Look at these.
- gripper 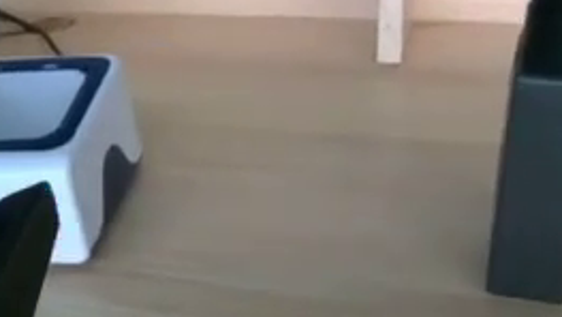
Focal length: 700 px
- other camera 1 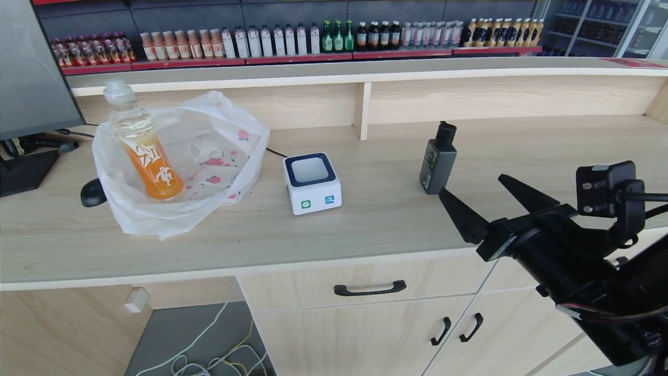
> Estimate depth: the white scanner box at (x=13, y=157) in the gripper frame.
Around 320 mm
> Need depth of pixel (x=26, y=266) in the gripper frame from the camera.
Around 104 mm
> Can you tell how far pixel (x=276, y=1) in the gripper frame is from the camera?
Around 654 mm
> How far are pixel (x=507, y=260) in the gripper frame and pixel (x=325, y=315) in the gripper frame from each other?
Around 80 mm
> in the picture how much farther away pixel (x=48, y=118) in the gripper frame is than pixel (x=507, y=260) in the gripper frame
Around 61 mm
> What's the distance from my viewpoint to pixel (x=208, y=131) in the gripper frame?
Around 462 mm
